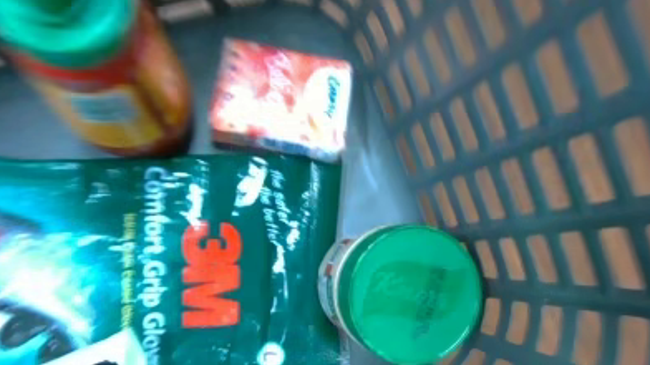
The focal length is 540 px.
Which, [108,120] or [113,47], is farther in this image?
[108,120]

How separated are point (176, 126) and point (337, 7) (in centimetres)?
11.3

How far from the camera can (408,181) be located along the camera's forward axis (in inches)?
12.63

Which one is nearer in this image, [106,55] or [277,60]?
[106,55]

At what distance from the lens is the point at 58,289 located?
0.271m

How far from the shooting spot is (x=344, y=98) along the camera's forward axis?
11.73 inches

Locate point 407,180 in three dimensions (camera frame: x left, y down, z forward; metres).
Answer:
(-0.050, -0.001, 0.321)

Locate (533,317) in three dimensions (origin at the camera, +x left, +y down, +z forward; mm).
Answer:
(-92, 60, 227)

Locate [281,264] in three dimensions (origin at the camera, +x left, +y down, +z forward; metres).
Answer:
(0.023, 0.044, 0.290)

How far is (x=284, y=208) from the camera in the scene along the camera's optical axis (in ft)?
0.961

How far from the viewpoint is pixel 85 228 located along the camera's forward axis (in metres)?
0.274

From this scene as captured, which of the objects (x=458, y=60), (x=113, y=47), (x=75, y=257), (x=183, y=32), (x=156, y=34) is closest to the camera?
(x=113, y=47)

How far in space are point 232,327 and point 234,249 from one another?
40mm

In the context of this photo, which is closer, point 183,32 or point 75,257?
point 75,257

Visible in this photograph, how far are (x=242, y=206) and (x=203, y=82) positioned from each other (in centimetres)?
7.4

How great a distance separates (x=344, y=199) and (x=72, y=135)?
147 mm

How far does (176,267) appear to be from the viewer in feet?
0.920

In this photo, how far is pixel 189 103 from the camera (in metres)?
0.292

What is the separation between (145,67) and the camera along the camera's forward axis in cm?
20.8

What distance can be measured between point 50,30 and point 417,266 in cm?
15.9

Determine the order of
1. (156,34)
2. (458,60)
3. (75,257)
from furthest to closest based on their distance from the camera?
(75,257) > (458,60) > (156,34)

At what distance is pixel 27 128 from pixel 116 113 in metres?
0.101

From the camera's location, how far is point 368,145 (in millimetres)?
321
